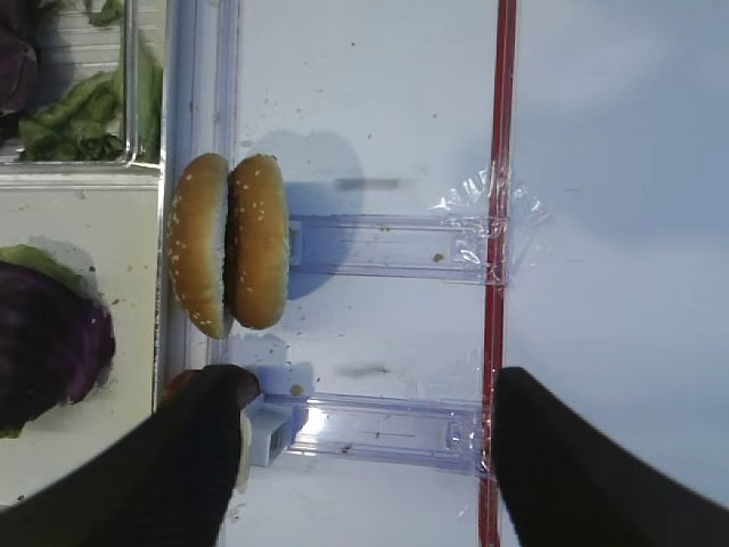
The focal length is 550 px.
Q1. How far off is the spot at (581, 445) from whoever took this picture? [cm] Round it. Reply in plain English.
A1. I'd say 9 cm.

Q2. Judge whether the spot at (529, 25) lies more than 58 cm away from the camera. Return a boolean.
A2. False

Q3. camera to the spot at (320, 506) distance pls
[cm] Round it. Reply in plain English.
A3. Somewhere near 33 cm.

